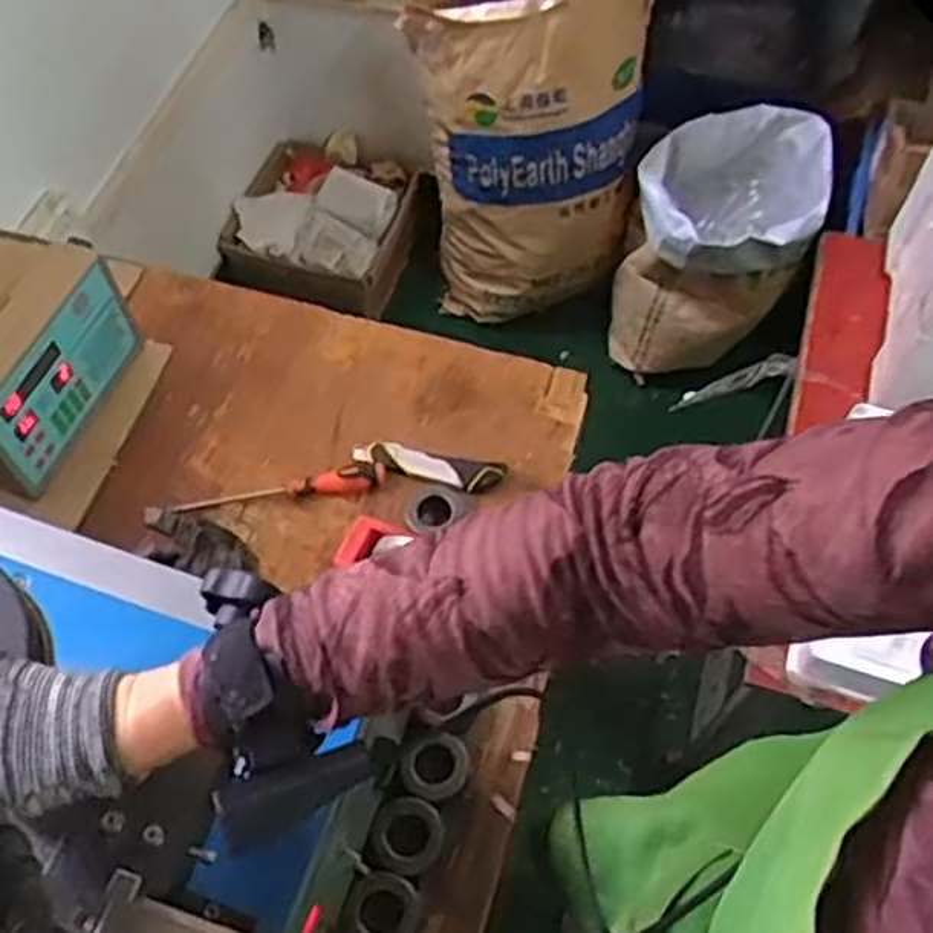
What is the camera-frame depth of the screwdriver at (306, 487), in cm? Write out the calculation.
Edge pixels: (168, 508), (385, 477)
Real span across the line of sight ≈ 23.1 cm
Span in the image = √((385 − 168)² + (508 − 477)²) = 219 px
Focal length ≈ 950 px
Distance = focal length × real span ÷ span in the image = 950 × 23.1 ÷ 219 = 100.2 cm
